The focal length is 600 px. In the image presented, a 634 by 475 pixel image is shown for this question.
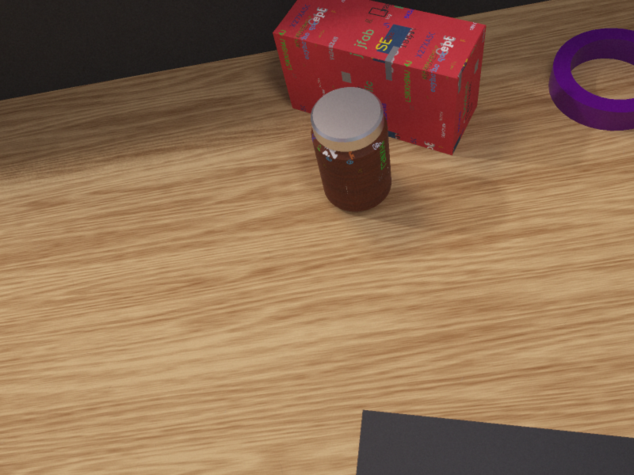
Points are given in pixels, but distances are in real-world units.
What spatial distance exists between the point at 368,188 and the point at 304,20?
0.16m

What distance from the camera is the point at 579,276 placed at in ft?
1.54

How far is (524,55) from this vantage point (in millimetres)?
598

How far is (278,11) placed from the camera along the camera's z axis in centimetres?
61.3

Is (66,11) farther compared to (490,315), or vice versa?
(66,11)

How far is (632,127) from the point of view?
0.53m

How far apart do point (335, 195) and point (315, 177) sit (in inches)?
2.01

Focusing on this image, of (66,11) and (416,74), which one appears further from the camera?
(66,11)

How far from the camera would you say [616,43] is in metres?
0.56

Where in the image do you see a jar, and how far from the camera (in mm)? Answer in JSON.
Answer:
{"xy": [352, 148], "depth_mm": 455}

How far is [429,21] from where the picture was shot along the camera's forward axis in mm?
503

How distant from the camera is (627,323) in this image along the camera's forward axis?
0.45 m

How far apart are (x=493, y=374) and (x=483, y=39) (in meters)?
0.27

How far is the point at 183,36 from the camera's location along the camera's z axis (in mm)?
629

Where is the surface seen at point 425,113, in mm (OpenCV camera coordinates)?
(94, -107, 517)

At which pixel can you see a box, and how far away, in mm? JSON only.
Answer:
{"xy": [386, 63], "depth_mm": 490}

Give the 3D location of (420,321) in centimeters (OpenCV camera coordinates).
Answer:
(8.1, 6.5, 47.1)

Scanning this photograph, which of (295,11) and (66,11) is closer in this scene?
(295,11)

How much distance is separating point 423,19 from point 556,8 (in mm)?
207
